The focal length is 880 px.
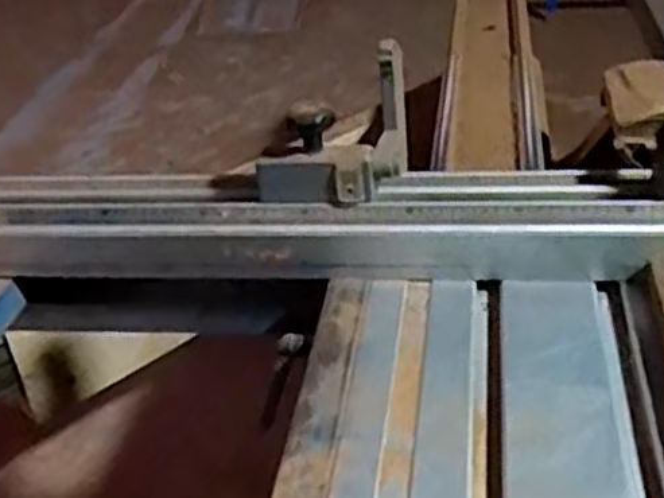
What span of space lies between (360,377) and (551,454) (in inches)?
6.63

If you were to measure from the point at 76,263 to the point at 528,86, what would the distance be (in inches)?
33.63

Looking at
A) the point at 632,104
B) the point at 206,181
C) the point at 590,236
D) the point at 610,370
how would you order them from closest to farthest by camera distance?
the point at 610,370 → the point at 590,236 → the point at 206,181 → the point at 632,104

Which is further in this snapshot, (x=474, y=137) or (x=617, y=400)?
(x=474, y=137)

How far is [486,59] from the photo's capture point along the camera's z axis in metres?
1.508

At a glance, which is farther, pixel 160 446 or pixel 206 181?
pixel 160 446

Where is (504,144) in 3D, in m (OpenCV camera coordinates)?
(0.246, -0.149, 1.241)

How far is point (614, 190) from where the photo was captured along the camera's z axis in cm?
80.2

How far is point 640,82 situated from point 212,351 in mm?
1066

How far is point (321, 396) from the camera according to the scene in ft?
2.292

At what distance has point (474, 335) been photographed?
0.751 m

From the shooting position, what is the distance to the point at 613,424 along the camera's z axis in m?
0.648

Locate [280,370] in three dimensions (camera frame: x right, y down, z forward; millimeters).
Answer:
(-47, 111, 802)

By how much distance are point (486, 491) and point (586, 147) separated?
755 millimetres

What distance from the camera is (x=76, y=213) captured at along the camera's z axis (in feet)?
2.895

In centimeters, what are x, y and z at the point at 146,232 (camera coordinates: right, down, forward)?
(-18.0, -1.6, 85.4)

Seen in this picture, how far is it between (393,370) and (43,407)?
0.935m

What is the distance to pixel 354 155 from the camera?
798mm

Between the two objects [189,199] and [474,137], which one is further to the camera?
[474,137]

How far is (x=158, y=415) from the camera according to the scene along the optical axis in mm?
1873

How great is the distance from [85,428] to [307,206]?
51.93 inches

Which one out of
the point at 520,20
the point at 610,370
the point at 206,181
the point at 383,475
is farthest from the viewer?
the point at 520,20

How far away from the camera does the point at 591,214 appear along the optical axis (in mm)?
790
